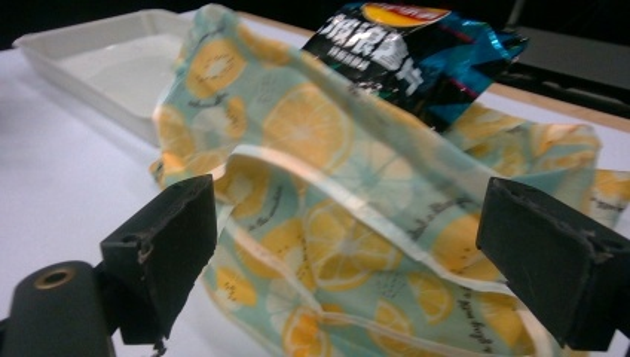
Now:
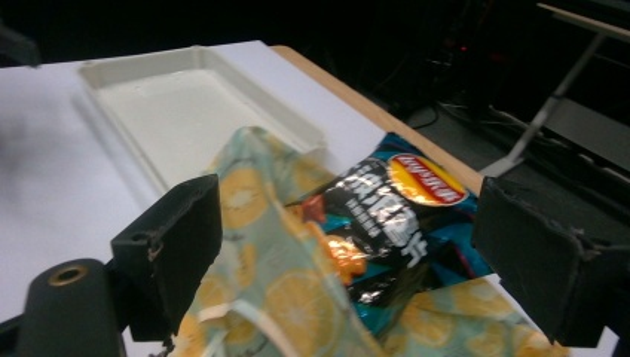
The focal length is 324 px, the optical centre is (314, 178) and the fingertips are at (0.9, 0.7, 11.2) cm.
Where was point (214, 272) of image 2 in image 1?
[205, 145]
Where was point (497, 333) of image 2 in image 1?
[513, 152]
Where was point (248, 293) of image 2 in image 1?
[245, 139]
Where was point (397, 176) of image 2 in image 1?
[374, 14]
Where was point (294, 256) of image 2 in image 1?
[284, 79]
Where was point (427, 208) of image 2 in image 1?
[411, 30]
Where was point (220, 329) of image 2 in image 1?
[225, 203]
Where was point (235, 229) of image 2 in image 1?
[217, 92]
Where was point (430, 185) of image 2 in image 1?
[409, 13]
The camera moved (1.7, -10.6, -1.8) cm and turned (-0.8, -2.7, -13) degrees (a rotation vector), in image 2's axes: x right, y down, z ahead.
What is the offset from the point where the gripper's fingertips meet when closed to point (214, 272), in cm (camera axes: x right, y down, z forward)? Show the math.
In image 1: (205, 145)
Lens distortion: small
Without the rotation = (205, 145) rotated by (0.8, 2.7, 13) degrees = (232, 119)
Parallax in y = 119 − 272 = -153 px
Pixels from centre = 119 − 178 = -59 px
Depth = (focal length × move down − pixels from centre × move ahead) / parallax = (324 × (-10.6) − (-59) × (-1.8)) / (-153) = (-3434.4 − 106.2) / (-153) = -3540.6 / (-153) = 23.1 cm
Right of the camera = (x − centre x) × depth / focal length = (214 − 314) × 23.1 / 324 = -7.1 cm
Down from the camera = (y − centre y) × depth / focal length = (272 − 178) × 23.1 / 324 = 6.7 cm
From the fingertips = (right, down, depth) − fingertips = (-7.1, 6.7, 23.1) − (0.9, 0.7, 11.2) = (-8.0, 6.0, 11.9) cm
Would the fingertips close on that exact spot? no
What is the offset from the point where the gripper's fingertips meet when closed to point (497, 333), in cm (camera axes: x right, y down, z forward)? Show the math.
In image 1: (513, 152)
Lens distortion: small
Without the rotation = (513, 152) rotated by (0.8, 2.7, 13) degrees = (536, 195)
Parallax in y = 195 − 333 = -138 px
Pixels from centre = 195 − 178 = 17 px
Depth = (focal length × move down − pixels from centre × move ahead) / parallax = (324 × (-10.6) − 17 × (-1.8)) / (-138) = (-3434.4 − (-30.6)) / (-138) = -3403.8 / (-138) = 24.7 cm
Right of the camera ≈ 14.1 cm
Down from the camera ≈ 12.0 cm
From the fingertips = (right, down, depth) − fingertips = (14.1, 12.0, 24.7) − (0.9, 0.7, 11.2) = (13.2, 11.3, 13.5) cm
Would the fingertips close on that exact spot? no
